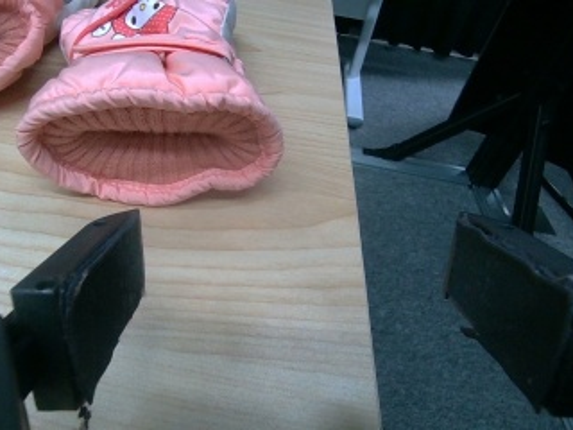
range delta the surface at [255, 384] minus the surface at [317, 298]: -3 cm
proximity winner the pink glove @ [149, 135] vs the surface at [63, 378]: The surface at [63, 378]
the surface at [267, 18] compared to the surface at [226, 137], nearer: The surface at [226, 137]
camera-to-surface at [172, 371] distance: 12 cm
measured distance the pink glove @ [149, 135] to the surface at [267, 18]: 24 cm
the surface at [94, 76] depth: 13 cm
